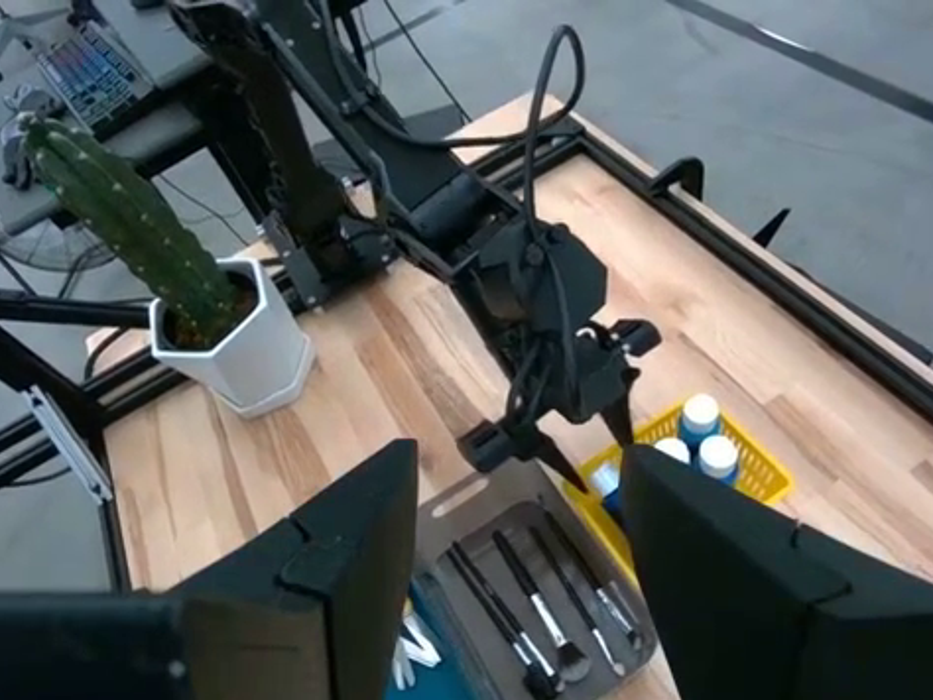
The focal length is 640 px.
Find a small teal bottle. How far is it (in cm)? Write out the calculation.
Location: (699, 415)
Opposite edges: (680, 438), (718, 403)
Size in the image = √((718 − 680)² + (438 − 403)²) = 52 px
True size ≈ 4.0 cm
Distance from the camera = focal length × true size ÷ size in the image = 640 × 4.0 ÷ 52 = 49.2 cm
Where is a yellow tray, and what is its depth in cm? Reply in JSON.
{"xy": [764, 482], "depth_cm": 52.7}
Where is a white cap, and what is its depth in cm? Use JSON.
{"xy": [717, 455], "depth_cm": 48.5}
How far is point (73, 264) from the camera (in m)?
2.27
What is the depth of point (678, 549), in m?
0.08
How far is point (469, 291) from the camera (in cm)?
47.3
